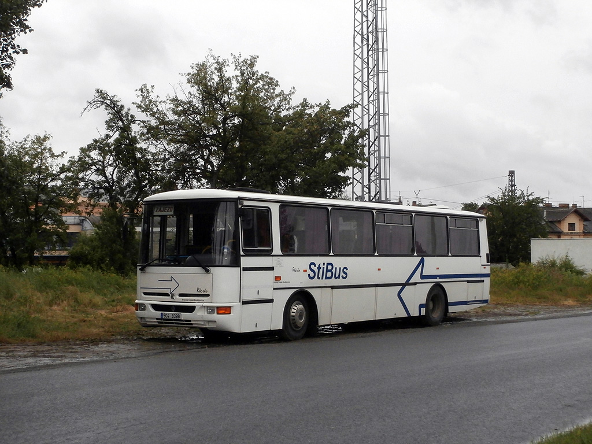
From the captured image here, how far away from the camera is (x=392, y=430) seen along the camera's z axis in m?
6.89

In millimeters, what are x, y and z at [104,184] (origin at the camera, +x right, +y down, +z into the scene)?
(-11395, -2251, 44469)

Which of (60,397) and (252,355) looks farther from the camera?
(252,355)

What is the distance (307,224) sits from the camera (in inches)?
600

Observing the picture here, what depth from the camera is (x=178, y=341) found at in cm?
1452

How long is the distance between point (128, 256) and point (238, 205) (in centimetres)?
3168

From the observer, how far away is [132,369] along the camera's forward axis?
1012cm

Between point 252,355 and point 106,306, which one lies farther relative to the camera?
point 106,306

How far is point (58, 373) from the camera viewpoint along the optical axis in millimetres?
9633

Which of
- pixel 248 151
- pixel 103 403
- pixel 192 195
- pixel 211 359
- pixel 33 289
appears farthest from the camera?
pixel 248 151

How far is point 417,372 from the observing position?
10.3m

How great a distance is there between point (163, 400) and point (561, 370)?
597cm

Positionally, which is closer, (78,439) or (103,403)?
(78,439)

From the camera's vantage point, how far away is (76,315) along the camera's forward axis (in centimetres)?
1830

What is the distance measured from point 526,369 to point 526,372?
28cm

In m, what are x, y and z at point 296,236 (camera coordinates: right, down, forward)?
(0.01, 0.28, 14.83)

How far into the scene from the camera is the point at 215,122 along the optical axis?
40594 mm

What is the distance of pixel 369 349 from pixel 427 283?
623 cm

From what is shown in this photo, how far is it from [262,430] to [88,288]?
16913 mm

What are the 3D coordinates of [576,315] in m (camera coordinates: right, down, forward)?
(8.31, 2.78, 22.16)

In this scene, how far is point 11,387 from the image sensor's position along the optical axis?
28.1 ft

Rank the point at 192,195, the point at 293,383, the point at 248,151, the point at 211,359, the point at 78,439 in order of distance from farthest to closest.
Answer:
the point at 248,151 > the point at 192,195 > the point at 211,359 > the point at 293,383 > the point at 78,439

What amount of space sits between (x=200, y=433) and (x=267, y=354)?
5.50 meters
